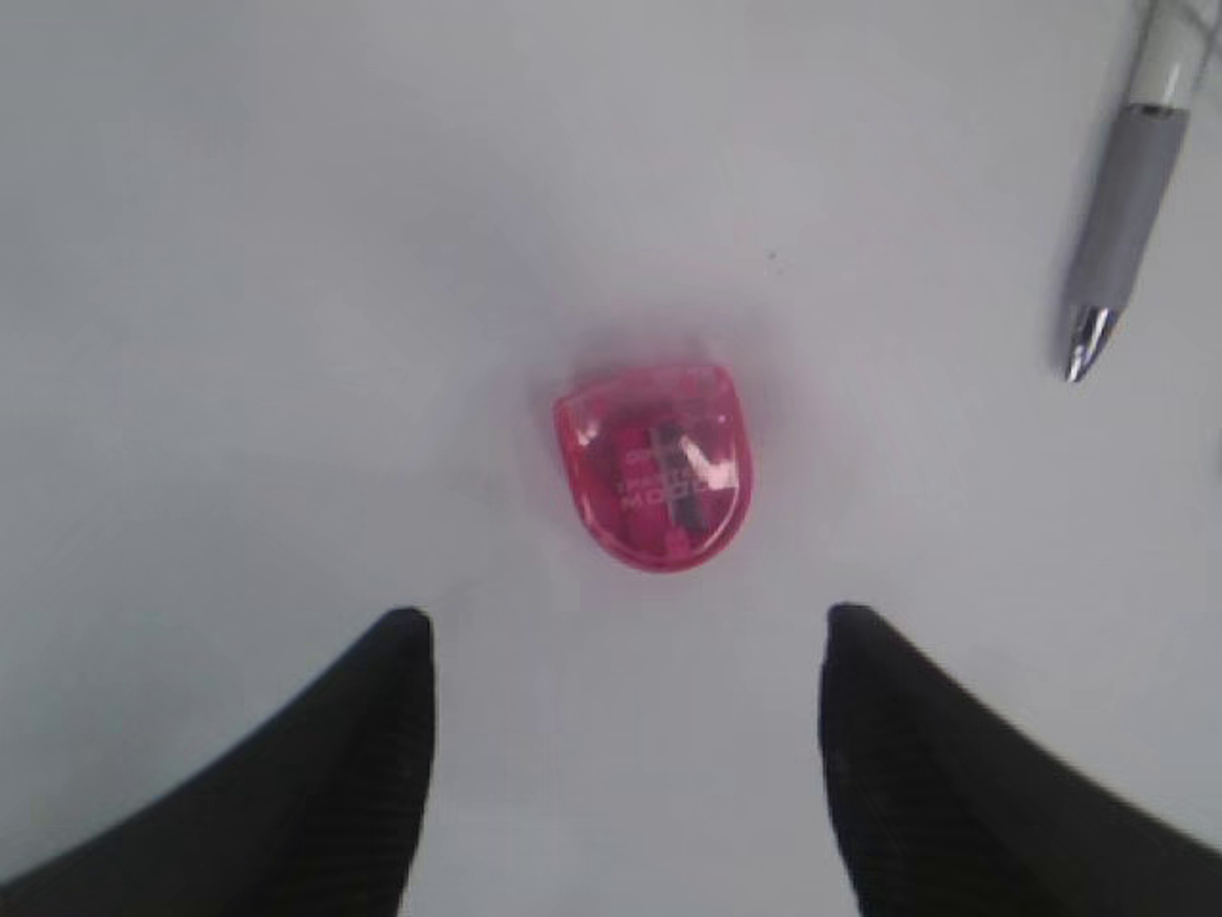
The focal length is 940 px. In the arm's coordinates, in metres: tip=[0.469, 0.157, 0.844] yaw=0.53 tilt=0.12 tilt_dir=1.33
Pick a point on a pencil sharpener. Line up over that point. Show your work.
Pencil sharpener: pixel (655, 449)
Spot straight below the gripper: (597, 496)
Gap right in the picture ≈ 0.011 m
Gap up in the picture ≈ 0.009 m
Picture right, in the arm's axes = (cos(yaw), sin(yaw)) = (cos(0.53), sin(0.53)) = (0.863, 0.506)
Picture up, in the arm's axes = (-sin(yaw), cos(yaw)) = (-0.506, 0.863)
Move = gap right * picture right + gap up * picture up = 0.011 * (0.863, 0.506) + 0.009 * (-0.506, 0.863) = (0.005, 0.013) m
New position = tip + move = (0.469, 0.157) + (0.005, 0.013) = (0.474, 0.170) m
Distance to move = sqrt(0.005^2 + 0.013^2) = 0.014 m
Lined up before moving (within 0.02 m)? 0.014 < 0.02, so yes
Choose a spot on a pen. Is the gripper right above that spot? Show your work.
Pen: pixel (1152, 123)
Spot straight below the gripper: (597, 496)
Gap right in the picture ≈ 0.106 m
Gap up in the picture ≈ 0.071 m
Picture right, in the arm's axes = (cos(yaw), sin(yaw)) = (cos(0.53), sin(0.53)) = (0.863, 0.506)
Picture up, in the arm's axes = (-sin(yaw), cos(yaw)) = (-0.506, 0.863)
Move = gap right * picture right + gap up * picture up = 0.106 * (0.863, 0.506) + 0.071 * (-0.506, 0.863) = (0.056, 0.115) m
New position = tip + move = (0.469, 0.157) + (0.056, 0.115) = (0.525, 0.272) m
Distance to move = sqrt(0.056^2 + 0.115^2) = 0.128 m
Lined up (within 0.02 m)? 0.128 >= 0.02, so no
